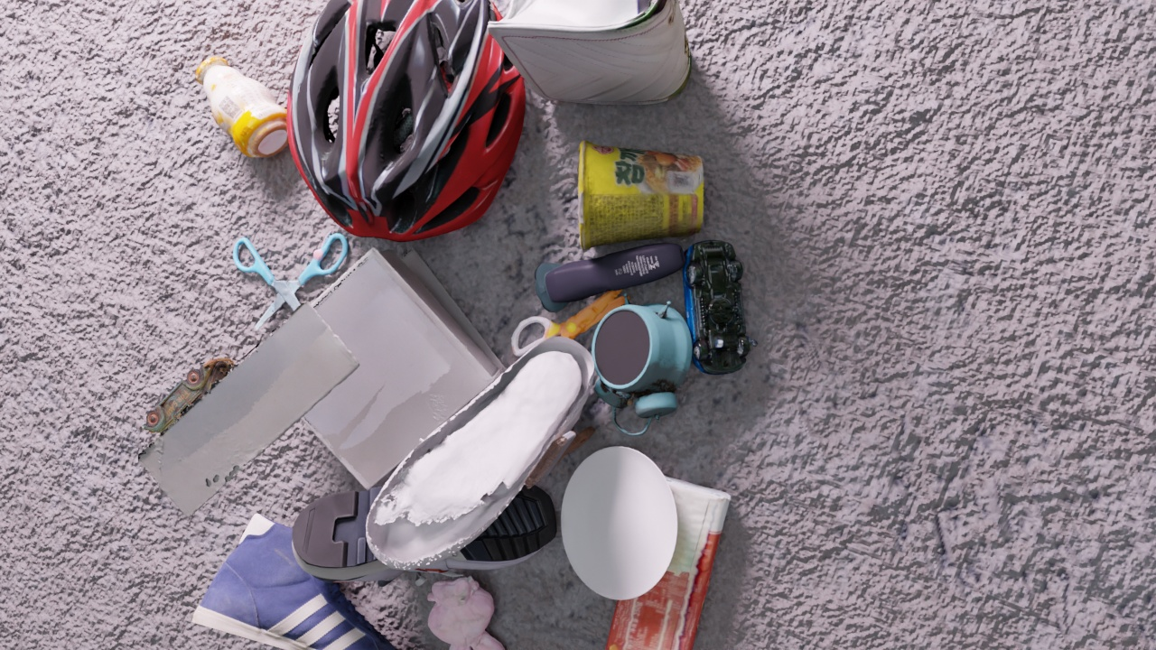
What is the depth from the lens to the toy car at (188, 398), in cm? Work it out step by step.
Edges: (147, 430), (227, 357)
True size across the view: about 11.2 cm
Size in pixels = sqrt((227 - 147)^2 + (430 - 357)^2) = 108 px
Focal length: about 830 px
Depth = focal length * true size / size in pixels = 830 * 11.2 / 108 = 86.1 cm
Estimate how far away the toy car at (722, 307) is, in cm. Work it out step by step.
Edges: (708, 239), (726, 374)
True size across the view: about 12.2 cm
Size in pixels = sqrt((726 - 708)^2 + (374 - 239)^2) = 136 px
Depth = focal length * true size / size in pixels = 830 * 12.2 / 136 = 74.5 cm
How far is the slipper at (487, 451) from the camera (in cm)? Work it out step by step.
Edges: (378, 560), (587, 351)
True size across the view: about 25.5 cm
Size in pixels = sqrt((587 - 378)^2 + (560 - 351)^2) = 296 px
Depth = focal length * true size / size in pixels = 830 * 25.5 / 296 = 71.5 cm
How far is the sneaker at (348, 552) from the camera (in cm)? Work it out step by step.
Edges: (293, 539), (557, 519)
True size across the view: about 24.6 cm
Size in pixels = sqrt((557 - 293)^2 + (539 - 519)^2) = 265 px
Depth = focal length * true size / size in pixels = 830 * 24.6 / 265 = 77.0 cm
